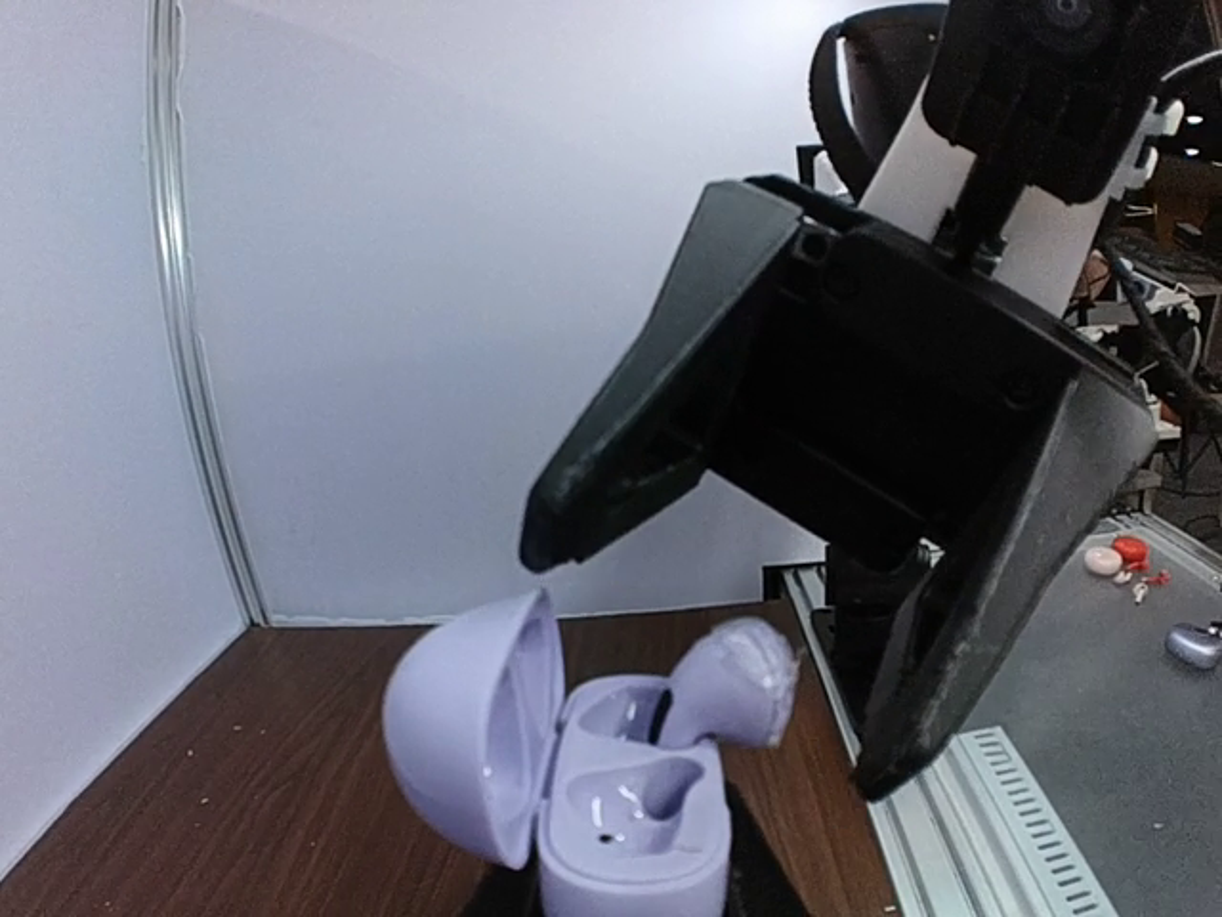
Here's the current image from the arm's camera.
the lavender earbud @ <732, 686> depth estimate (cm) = 7.5
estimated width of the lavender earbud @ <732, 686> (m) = 0.016
